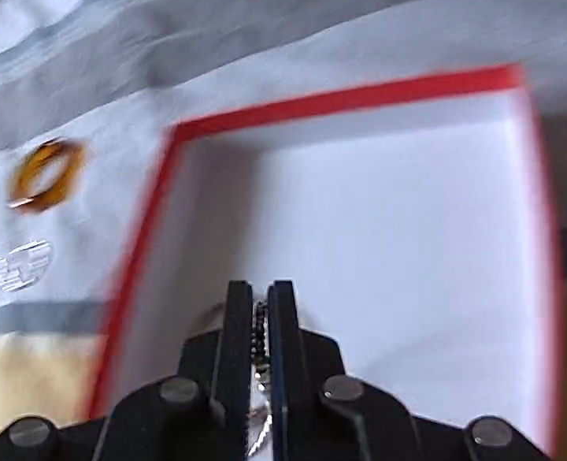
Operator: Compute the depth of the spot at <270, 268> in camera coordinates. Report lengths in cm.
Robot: roughly 25.7 centimetres
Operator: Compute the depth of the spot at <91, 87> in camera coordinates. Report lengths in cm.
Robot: roughly 42.0 centimetres
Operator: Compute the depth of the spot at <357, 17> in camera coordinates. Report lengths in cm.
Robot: roughly 31.8 centimetres
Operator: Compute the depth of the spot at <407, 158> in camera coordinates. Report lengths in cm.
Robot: roughly 25.0 centimetres
